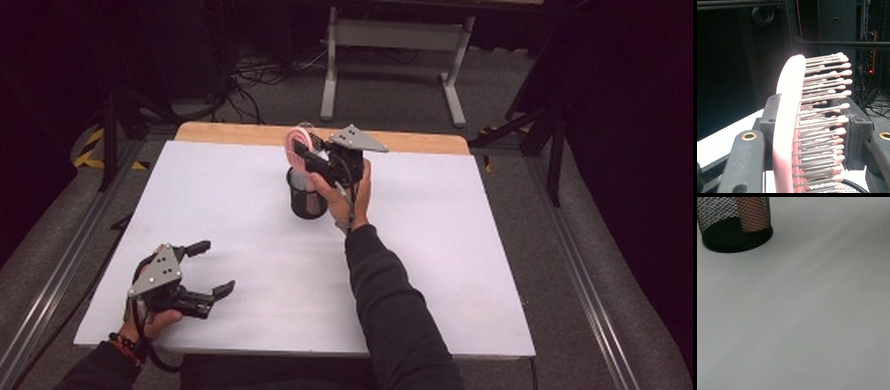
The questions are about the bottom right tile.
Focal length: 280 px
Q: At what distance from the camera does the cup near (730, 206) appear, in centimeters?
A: I'd estimate 27.1 cm.
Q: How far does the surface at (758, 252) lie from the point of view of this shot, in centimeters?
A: Roughly 29.6 cm from the viewpoint.
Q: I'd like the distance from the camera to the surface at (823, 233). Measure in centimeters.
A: I'd say 32.3 cm.
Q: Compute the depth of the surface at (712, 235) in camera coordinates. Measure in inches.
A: The camera is 11.6 in from the surface at (712, 235).
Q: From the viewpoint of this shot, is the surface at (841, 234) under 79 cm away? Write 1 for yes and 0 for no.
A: 1
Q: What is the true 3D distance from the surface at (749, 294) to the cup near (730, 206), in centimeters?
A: I'd say 9.5 cm.
